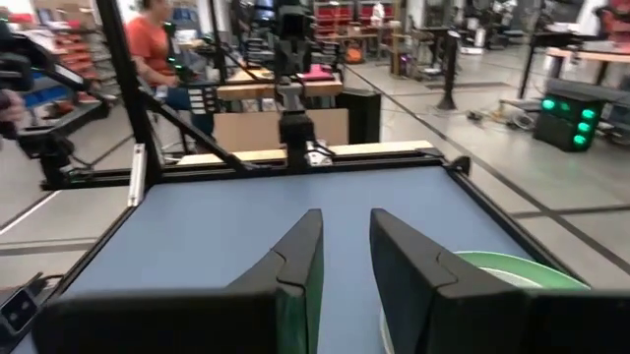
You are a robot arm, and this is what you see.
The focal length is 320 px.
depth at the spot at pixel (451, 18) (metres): 5.202
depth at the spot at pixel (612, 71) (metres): 3.185
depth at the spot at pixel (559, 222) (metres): 2.104
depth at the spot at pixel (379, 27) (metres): 5.432
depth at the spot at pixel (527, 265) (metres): 0.435
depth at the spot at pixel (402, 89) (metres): 5.194
